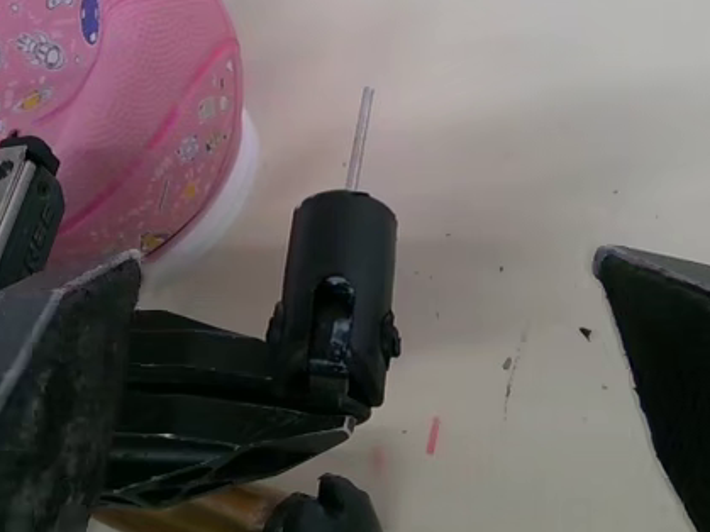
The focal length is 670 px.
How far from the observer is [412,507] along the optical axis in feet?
0.65

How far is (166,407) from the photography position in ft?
0.37

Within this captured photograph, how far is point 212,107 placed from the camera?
235 mm

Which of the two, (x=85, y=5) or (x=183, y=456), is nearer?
(x=183, y=456)

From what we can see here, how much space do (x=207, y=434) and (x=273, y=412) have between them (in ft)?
0.04

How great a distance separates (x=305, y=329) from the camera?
116 millimetres

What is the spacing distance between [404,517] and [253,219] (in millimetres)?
142

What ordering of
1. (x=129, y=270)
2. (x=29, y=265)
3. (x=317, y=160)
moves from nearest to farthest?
(x=129, y=270) < (x=29, y=265) < (x=317, y=160)

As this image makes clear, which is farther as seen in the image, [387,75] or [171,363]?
[387,75]

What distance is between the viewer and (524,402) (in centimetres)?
19.7

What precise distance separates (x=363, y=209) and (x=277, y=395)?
0.119 feet

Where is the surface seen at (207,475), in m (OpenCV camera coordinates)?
(-0.025, 0.036, 0.114)

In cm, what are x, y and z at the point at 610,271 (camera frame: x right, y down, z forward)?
(3.9, 0.1, 10.4)

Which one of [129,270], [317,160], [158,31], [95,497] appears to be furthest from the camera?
[317,160]

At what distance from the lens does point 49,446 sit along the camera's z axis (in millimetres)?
66

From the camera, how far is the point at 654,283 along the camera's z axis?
9.0cm

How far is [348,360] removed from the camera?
0.370ft

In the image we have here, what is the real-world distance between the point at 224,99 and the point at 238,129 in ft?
0.08

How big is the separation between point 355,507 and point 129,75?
5.66 inches

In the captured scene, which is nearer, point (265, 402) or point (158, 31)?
point (265, 402)

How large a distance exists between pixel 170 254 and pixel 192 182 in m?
0.05

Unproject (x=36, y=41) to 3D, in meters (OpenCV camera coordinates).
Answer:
(-0.111, -0.078, 0.219)

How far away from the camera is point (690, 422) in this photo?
0.08 meters
